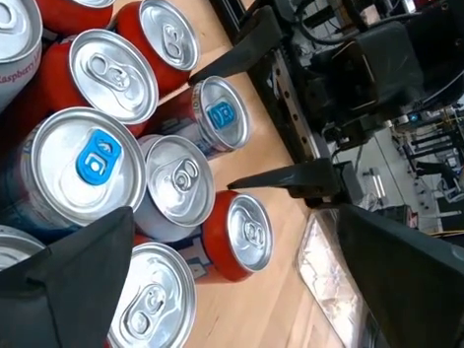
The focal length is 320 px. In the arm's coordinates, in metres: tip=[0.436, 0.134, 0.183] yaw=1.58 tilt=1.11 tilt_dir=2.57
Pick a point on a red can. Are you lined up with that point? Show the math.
Red can: at (151, 23)
Spot straight below the gripper: (133, 252)
Offset right in the picture ≈ -0.011 m (as if seen from straight overhead; perspective puts the point's pixel right of the landing spot)
Offset up in the picture ≈ 0.138 m
Picture right, in the arm's axes = (cos(yaw), sin(yaw)) = (cos(1.58), sin(1.58)) = (-0.009, 1.000)
Picture up, in the arm's axes = (-sin(yaw), cos(yaw)) = (-1.000, -0.009)
Move = offset right × picture right + offset up × picture up = -0.011 × (-0.009, 1.000) + 0.138 × (-1.000, -0.009) = (-0.138, -0.012) m
New position = tip + move = (0.436, 0.134) + (-0.138, -0.012) = (0.298, 0.122) m
Distance to move = √((-0.138)² + (-0.012)²) = 0.139 m
Lined up (within 0.02 m)? 0.139 ≥ 0.02, so no
